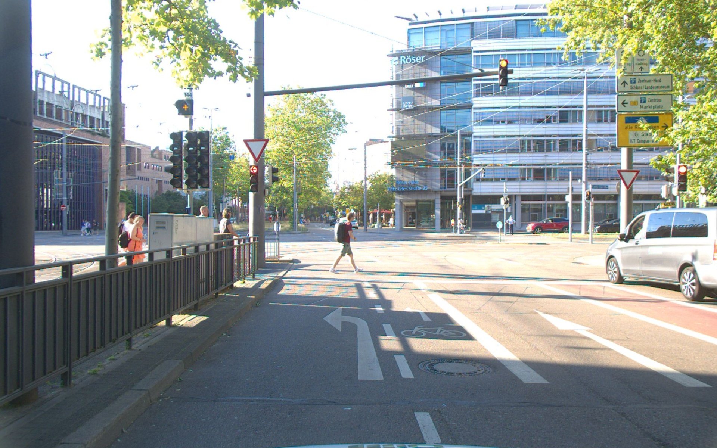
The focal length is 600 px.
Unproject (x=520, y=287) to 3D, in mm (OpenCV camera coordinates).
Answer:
(3713, 1518, 14340)

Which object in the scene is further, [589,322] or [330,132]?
[330,132]

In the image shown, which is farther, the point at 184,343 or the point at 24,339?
the point at 184,343

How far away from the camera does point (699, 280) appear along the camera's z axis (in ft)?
39.8

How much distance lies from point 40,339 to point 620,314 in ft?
28.8

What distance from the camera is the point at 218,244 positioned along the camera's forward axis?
10647mm

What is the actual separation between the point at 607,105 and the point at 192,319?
19280 mm

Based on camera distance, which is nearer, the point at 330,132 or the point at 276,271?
the point at 276,271

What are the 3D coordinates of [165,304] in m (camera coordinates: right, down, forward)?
(-2.49, 1.00, 7.58)

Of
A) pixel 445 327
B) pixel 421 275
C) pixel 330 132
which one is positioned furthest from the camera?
pixel 330 132

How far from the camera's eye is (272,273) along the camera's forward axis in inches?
667

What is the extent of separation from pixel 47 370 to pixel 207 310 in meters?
4.66

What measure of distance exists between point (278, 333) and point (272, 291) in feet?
15.8

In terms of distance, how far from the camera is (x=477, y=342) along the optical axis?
7.60m

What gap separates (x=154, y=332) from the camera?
288 inches

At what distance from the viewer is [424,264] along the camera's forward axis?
68.0ft

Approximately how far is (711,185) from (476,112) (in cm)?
5256

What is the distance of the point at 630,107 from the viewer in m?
22.5

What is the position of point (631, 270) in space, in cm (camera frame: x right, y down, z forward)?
(663, 117, 1494)

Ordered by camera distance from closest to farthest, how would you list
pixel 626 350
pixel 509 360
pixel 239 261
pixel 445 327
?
pixel 509 360
pixel 626 350
pixel 445 327
pixel 239 261

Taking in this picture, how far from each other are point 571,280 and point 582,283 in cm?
84

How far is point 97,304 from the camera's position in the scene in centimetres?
547

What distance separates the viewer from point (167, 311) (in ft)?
25.2
